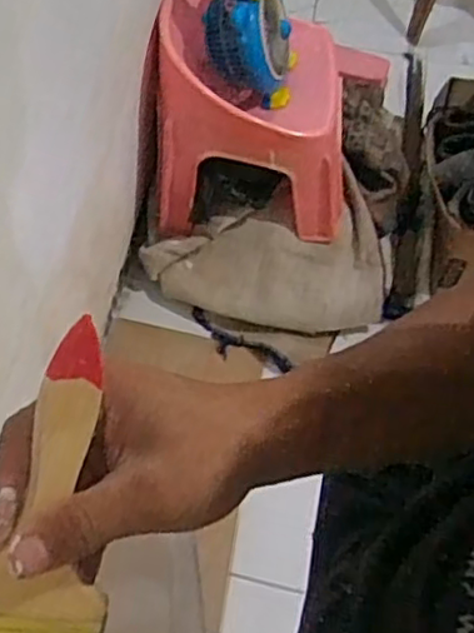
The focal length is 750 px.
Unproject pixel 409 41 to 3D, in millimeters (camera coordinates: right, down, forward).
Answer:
(470, -742, 2011)

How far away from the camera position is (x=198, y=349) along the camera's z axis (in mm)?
1551

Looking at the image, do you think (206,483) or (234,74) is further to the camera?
(234,74)

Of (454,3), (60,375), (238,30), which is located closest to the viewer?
(60,375)

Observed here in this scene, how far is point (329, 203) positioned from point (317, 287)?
0.556ft

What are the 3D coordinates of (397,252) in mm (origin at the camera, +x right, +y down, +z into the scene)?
(318, -132, 1547)

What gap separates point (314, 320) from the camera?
1.542 metres

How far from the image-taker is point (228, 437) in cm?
32.9

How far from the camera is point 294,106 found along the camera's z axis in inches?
54.39

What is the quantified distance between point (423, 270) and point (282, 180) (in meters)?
0.352

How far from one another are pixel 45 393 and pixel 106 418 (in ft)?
0.100

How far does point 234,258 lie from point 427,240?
1.261ft

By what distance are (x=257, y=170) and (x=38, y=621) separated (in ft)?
3.795

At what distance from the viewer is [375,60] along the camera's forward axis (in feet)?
6.185

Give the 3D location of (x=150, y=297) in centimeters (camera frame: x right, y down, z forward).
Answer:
(-17.7, -4.0, 154.8)

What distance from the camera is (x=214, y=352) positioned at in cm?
153.9

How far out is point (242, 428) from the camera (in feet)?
1.095

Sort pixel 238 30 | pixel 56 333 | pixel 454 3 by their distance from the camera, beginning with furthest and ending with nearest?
pixel 454 3, pixel 238 30, pixel 56 333

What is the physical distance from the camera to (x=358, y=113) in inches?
62.95

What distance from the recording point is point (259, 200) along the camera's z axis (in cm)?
145.0

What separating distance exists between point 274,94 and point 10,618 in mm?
1197

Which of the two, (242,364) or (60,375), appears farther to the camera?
(242,364)

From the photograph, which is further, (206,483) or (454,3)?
(454,3)
